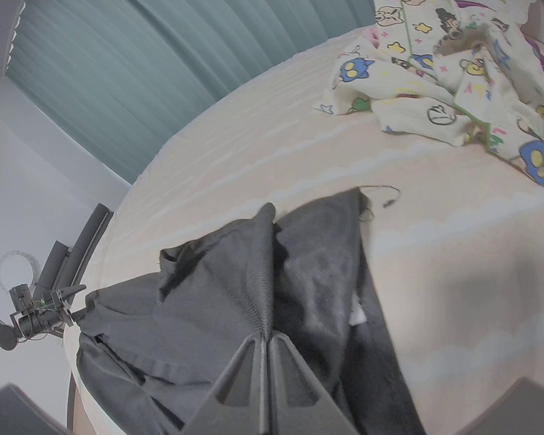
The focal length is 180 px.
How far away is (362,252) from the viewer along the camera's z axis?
10.9 centimetres

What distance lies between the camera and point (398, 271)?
9.5 centimetres

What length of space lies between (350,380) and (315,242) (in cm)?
8.4

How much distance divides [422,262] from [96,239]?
253.3 cm

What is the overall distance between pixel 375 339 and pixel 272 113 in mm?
391

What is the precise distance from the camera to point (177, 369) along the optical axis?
119mm

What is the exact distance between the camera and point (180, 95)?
131.4cm

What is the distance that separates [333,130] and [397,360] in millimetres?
226

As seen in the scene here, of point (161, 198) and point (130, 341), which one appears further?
point (161, 198)

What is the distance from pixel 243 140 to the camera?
13.29 inches

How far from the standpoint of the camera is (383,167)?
0.142m

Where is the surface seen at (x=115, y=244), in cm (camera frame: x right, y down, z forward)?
(-50.7, 7.6, 47.9)

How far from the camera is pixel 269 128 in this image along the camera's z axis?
305 mm

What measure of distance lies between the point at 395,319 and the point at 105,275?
2.041 feet

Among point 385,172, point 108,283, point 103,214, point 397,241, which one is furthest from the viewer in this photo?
point 103,214

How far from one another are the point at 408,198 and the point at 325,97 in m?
0.222

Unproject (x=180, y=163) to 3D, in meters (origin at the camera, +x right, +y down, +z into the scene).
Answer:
(-0.276, -0.172, 0.524)

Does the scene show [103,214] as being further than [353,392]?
Yes

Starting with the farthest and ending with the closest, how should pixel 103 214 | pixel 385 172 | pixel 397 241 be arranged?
pixel 103 214 → pixel 385 172 → pixel 397 241

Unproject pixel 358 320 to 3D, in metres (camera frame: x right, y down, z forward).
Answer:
(0.050, 0.056, 0.089)

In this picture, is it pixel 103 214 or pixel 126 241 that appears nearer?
pixel 126 241

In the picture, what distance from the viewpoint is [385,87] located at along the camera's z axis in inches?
5.69

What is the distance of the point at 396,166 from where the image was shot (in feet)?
0.447
